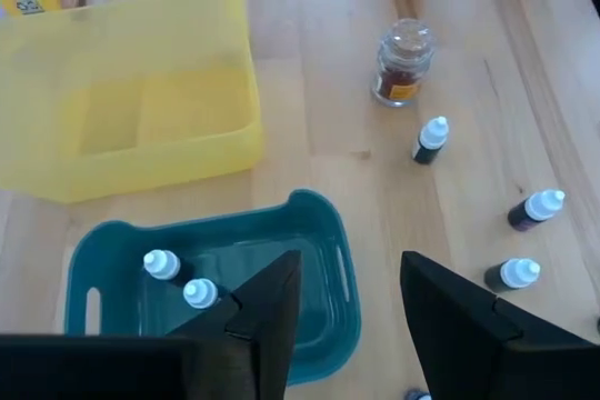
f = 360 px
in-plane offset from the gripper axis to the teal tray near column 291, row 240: 3 centimetres left, 6 centimetres down
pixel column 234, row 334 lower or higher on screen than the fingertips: lower
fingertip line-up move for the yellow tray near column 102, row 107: 19 centimetres left, 3 centimetres up
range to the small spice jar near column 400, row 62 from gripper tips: 20 centimetres
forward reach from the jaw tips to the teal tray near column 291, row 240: 14 centimetres
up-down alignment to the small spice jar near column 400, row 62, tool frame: 6 centimetres up
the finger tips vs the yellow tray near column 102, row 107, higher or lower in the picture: lower
